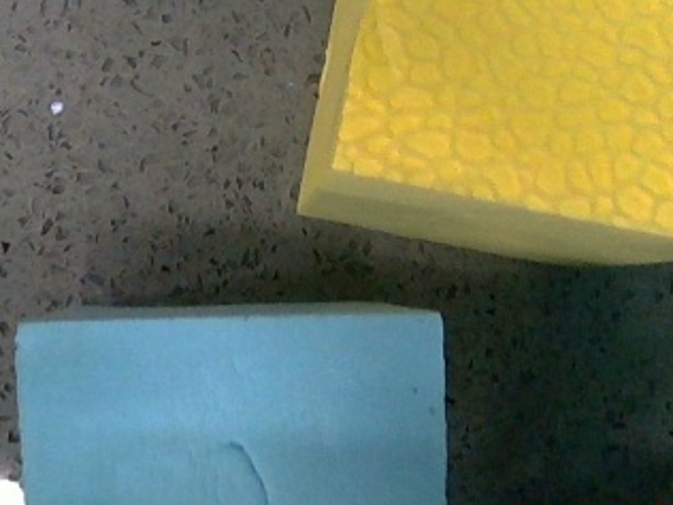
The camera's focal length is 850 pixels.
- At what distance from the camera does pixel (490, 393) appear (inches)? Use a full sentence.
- The distance from the camera to pixel (490, 393) is 6.7in.
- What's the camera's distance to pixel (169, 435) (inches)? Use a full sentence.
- Pixel (169, 435) is at a depth of 4.3in.
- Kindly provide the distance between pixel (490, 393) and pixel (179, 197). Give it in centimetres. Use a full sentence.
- The actual distance between pixel (490, 393) and pixel (179, 197) is close to 7.2cm.
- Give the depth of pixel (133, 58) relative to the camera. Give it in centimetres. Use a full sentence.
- In camera coordinates, pixel (133, 58) has a depth of 16.5cm.
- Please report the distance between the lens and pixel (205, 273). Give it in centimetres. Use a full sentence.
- The camera sees pixel (205, 273) at a depth of 16.5cm.
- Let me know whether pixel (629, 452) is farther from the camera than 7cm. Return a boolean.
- true
